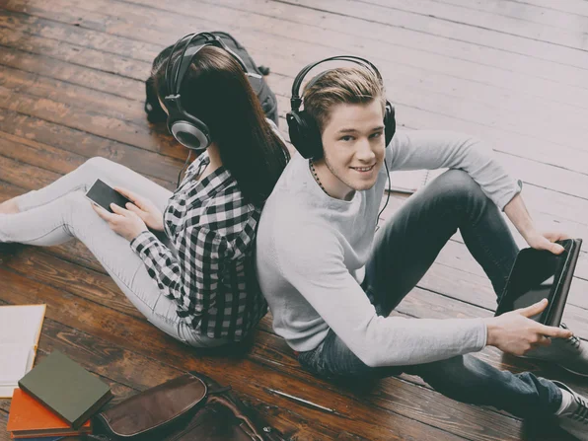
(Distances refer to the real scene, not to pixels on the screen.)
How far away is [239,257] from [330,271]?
24 cm

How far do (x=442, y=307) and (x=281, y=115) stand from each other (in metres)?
1.04

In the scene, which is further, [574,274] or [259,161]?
[574,274]

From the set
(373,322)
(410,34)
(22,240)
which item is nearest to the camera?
(373,322)

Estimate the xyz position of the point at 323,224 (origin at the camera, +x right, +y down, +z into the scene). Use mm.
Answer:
(63, 8, 1350)

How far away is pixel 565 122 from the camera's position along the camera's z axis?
247 cm

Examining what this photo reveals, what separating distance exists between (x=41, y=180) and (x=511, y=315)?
1.77 meters

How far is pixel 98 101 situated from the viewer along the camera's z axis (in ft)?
8.69

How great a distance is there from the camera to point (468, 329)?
1302 mm

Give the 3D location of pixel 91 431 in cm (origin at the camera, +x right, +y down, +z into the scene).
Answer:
(-54, 56, 166)

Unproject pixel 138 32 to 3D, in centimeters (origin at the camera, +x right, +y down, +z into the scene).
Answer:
(-73, -88, 293)

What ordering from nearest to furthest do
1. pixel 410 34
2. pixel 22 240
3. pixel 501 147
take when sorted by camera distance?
1. pixel 22 240
2. pixel 501 147
3. pixel 410 34

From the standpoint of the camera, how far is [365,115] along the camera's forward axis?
130 centimetres

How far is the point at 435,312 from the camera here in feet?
6.39

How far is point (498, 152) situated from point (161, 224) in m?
1.31

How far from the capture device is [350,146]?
132 cm

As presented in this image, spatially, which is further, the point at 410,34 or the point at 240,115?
the point at 410,34

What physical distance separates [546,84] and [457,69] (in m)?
0.37

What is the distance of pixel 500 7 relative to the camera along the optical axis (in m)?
2.95

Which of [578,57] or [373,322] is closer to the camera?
[373,322]

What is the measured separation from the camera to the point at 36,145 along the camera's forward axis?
2.48 m

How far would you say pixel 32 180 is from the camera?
2351mm

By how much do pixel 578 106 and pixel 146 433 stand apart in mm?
2044
